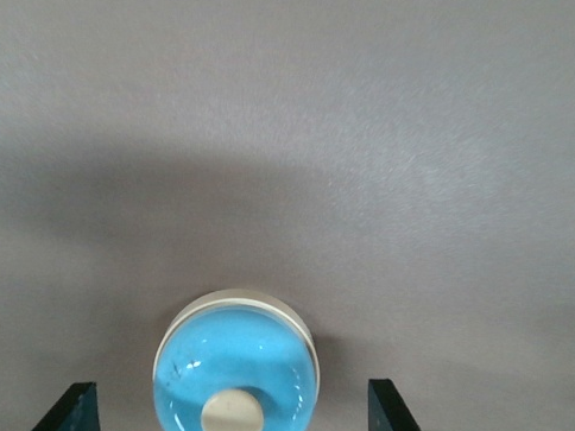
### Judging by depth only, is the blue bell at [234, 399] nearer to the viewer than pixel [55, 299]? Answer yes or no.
Yes

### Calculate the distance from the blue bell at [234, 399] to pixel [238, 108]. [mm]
102 millimetres

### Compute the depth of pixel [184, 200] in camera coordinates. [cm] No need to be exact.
17 centimetres

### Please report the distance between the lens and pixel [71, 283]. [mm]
174 millimetres

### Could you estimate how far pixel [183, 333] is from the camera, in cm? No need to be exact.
15 centimetres

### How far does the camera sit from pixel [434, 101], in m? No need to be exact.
0.18 metres

